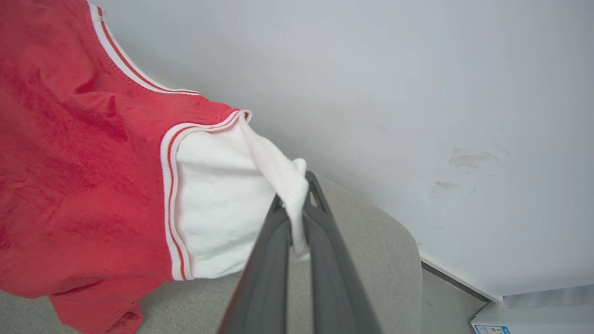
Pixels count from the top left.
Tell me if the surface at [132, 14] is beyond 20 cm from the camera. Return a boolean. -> true
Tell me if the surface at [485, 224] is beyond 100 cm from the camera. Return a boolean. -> false
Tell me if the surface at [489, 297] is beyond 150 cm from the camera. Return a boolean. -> false
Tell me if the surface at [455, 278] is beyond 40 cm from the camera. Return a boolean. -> true
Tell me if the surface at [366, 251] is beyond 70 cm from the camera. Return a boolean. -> false
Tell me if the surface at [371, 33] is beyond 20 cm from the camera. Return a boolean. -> true
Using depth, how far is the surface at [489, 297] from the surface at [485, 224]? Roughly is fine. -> 36 cm
